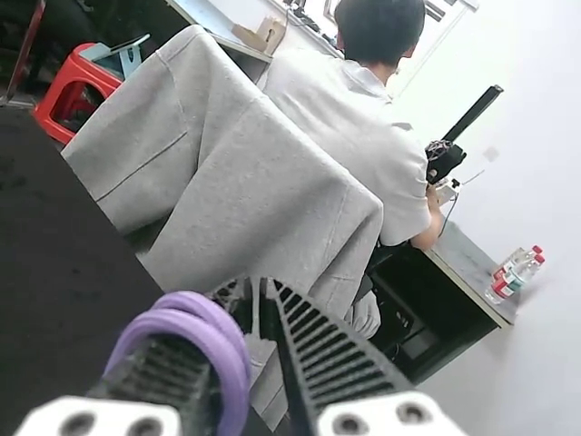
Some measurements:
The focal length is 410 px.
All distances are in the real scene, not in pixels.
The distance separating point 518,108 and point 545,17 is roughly 34.8 centimeters.
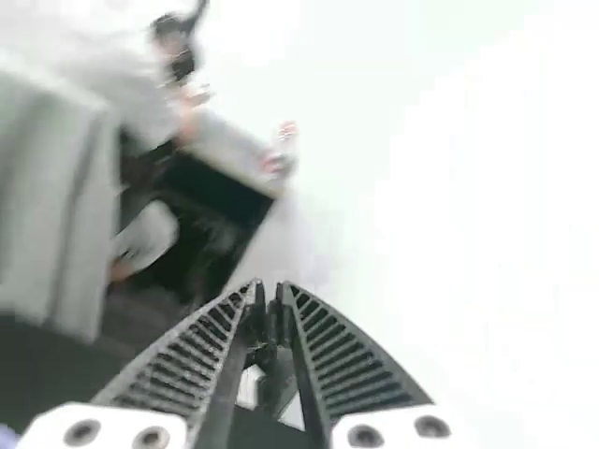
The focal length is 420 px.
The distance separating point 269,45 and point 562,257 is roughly 148.8 centimeters.
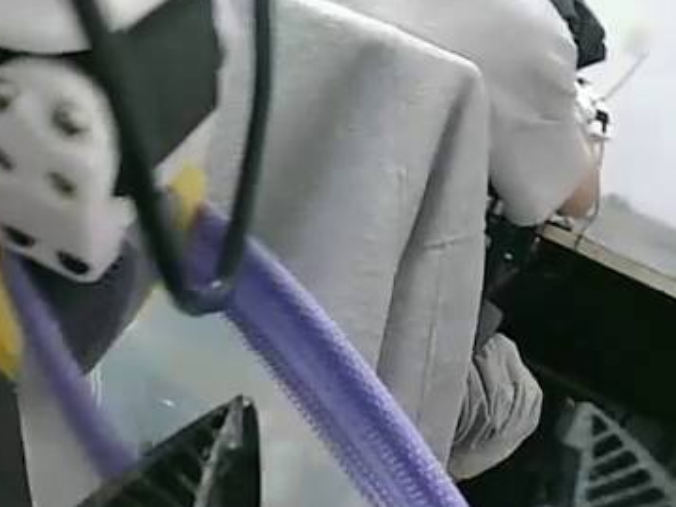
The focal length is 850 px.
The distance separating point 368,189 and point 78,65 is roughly 50.4 centimeters.
